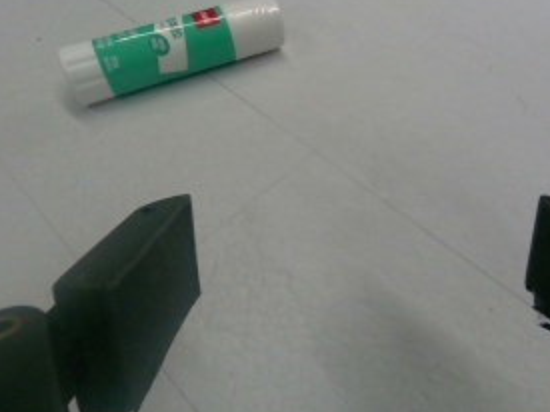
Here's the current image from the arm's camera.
The camera is separated from the glue stick at pixel (171, 47) by 0.19 metres.
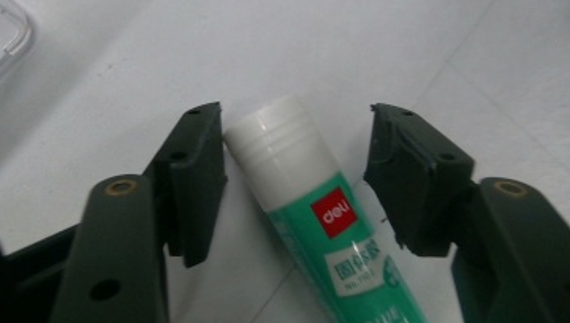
The camera is separated from the white table at pixel (414, 37) by 0.12 metres.
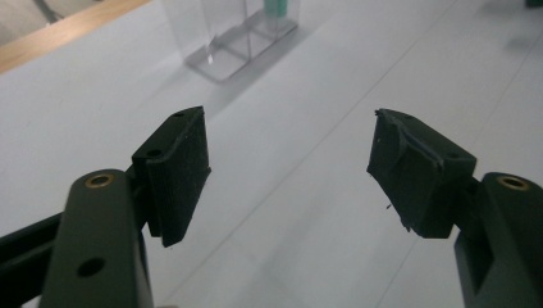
The camera is separated from the box at pixel (220, 39) by 0.24 metres.
